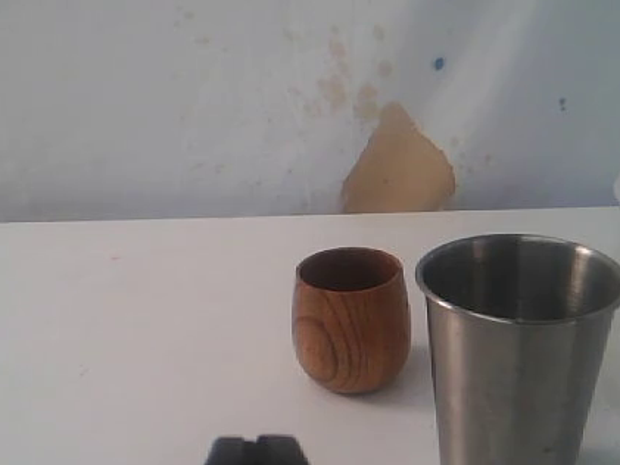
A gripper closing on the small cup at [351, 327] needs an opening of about 67 millimeters.
